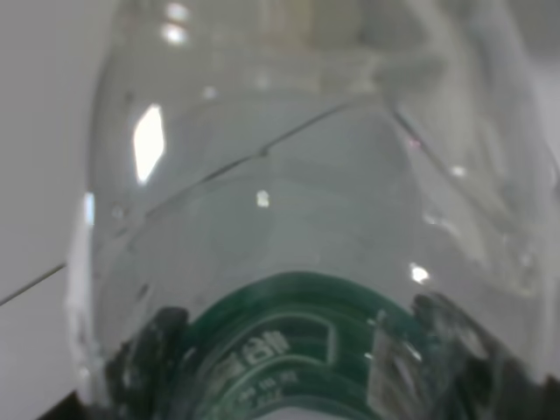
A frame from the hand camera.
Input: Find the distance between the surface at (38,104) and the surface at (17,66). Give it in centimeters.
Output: 2.6 centimeters
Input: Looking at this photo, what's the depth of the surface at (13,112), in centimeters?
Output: 32.9 centimeters
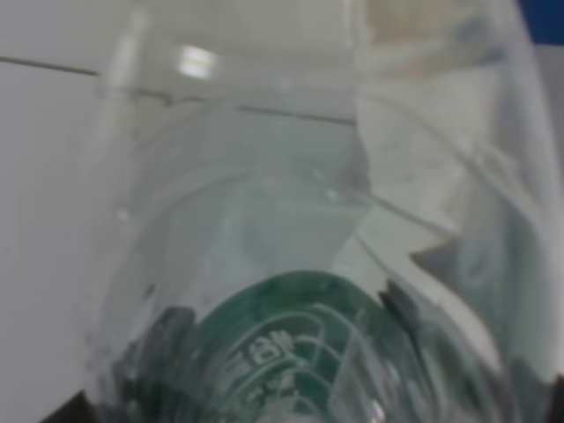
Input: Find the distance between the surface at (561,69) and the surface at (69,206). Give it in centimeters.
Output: 29.2 centimeters
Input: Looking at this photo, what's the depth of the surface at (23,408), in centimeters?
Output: 29.1 centimeters
